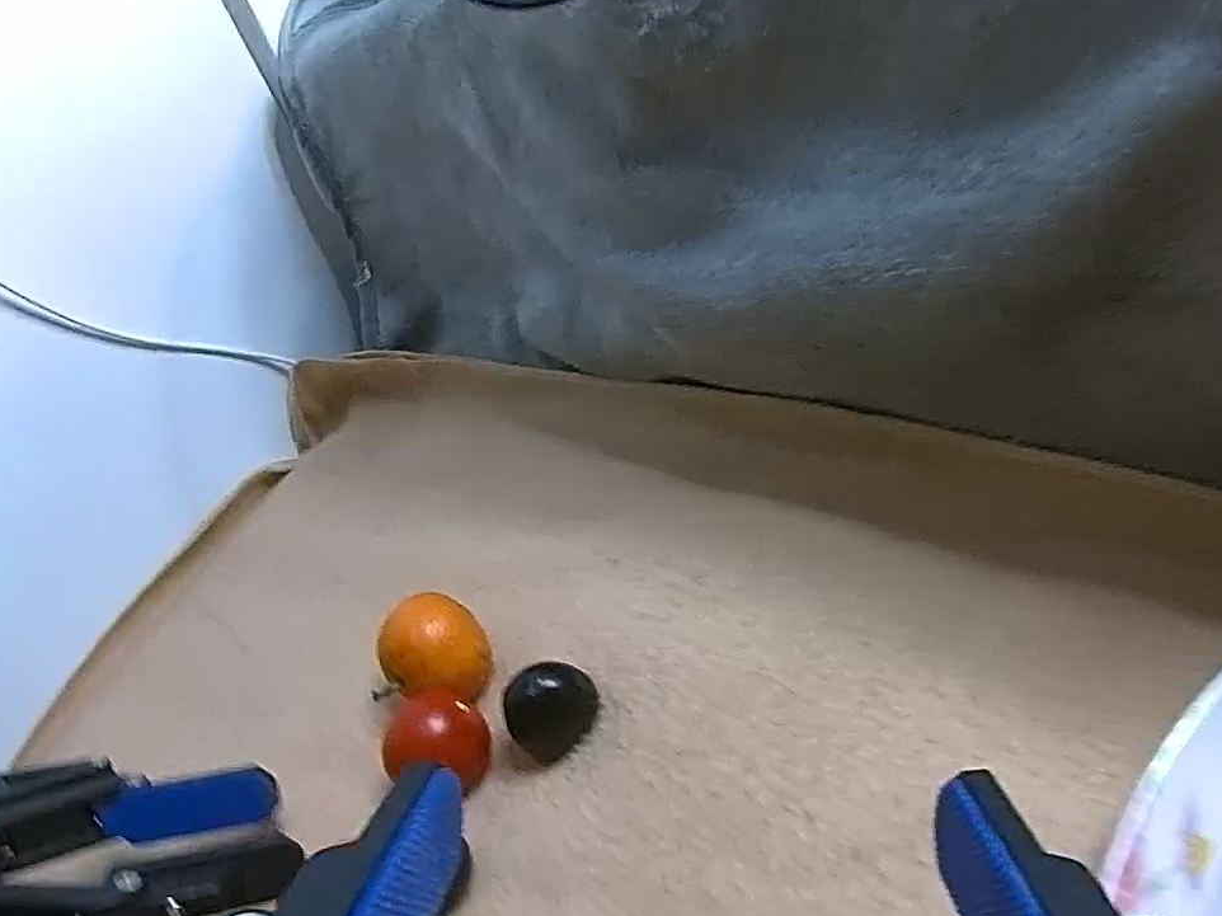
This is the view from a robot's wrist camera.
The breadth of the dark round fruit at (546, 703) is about 0.03 meters.
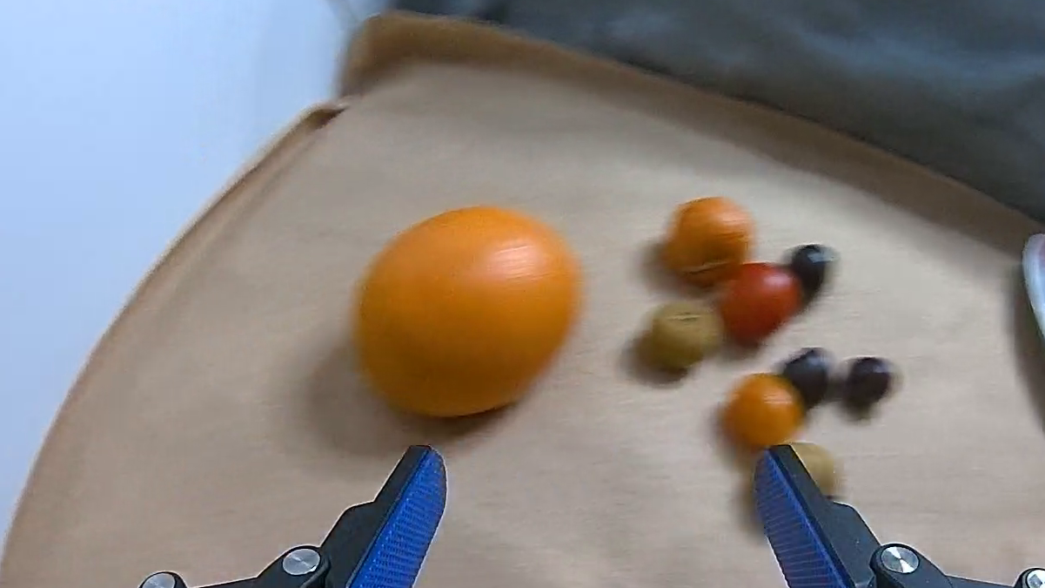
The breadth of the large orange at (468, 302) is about 0.06 meters.
